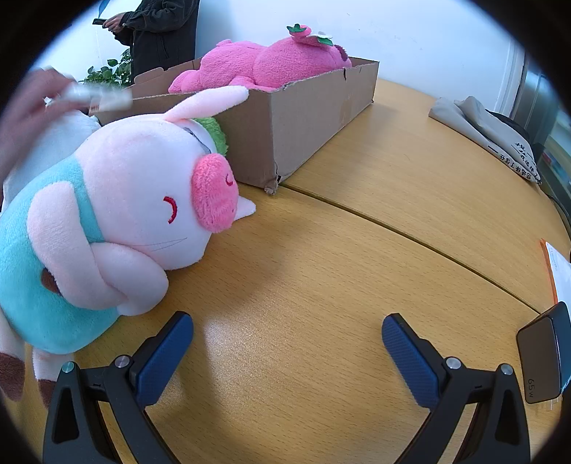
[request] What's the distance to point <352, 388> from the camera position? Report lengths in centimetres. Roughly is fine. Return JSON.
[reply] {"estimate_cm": 9}
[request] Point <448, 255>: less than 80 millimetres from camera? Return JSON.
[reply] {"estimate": false}
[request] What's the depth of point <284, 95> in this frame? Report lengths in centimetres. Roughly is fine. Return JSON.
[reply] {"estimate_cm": 13}
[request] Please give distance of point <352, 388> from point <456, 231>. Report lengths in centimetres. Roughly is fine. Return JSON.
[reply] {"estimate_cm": 16}
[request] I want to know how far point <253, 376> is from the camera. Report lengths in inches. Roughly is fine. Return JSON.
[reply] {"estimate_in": 4}
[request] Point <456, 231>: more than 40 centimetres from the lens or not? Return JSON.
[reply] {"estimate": false}
